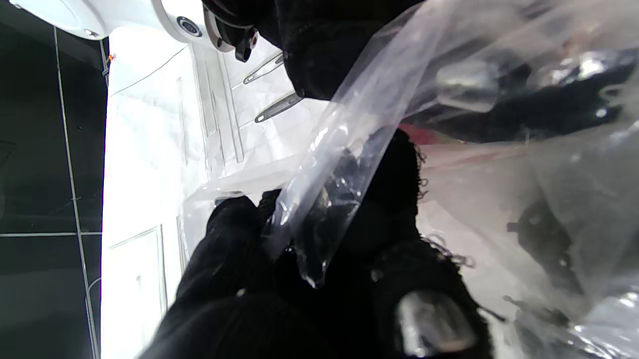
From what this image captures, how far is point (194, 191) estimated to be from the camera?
2.066 feet

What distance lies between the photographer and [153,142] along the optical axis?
2.337ft

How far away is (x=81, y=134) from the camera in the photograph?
6.449 feet

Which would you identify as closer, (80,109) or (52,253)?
(52,253)

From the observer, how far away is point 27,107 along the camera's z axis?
5.912 feet

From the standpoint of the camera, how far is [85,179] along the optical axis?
6.279 ft

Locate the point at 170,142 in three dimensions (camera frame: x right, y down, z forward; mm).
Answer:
(-379, -112, 694)

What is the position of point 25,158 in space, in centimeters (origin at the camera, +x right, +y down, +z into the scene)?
(-192.1, -18.2, 175.1)

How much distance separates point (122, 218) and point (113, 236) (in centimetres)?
4.9

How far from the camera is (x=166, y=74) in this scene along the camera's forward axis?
771mm

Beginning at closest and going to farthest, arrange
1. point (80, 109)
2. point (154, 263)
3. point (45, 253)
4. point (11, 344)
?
point (154, 263) → point (11, 344) → point (45, 253) → point (80, 109)

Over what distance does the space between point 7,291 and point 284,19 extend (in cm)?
239.4

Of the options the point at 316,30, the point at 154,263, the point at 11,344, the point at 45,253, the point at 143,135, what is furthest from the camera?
the point at 45,253

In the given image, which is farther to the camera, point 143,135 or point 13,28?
point 13,28

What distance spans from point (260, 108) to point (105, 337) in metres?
0.62

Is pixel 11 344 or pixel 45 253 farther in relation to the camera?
pixel 45 253

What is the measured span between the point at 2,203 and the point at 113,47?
156.1 cm

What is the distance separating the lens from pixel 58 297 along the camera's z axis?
5.641 ft

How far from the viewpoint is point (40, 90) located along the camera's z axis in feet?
6.15

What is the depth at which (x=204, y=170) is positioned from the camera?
637mm

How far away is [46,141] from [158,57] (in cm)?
174.0

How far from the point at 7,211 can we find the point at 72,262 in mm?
471

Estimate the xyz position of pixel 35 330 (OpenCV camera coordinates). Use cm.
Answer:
(-170.9, 86.9, 160.5)
